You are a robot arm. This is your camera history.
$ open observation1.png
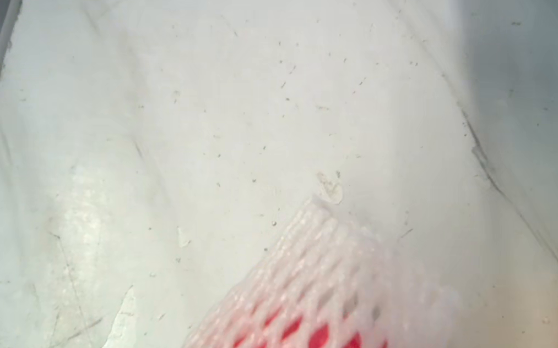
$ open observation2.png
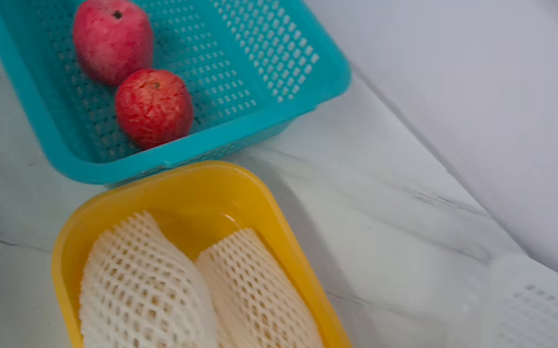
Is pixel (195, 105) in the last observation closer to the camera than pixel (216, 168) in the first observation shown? No.
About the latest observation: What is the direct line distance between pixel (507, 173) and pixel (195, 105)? 384 millimeters.
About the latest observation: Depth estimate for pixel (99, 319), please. 232 millimeters.
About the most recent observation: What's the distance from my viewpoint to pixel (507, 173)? 449 millimeters.
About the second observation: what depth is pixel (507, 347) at 364 millimeters.
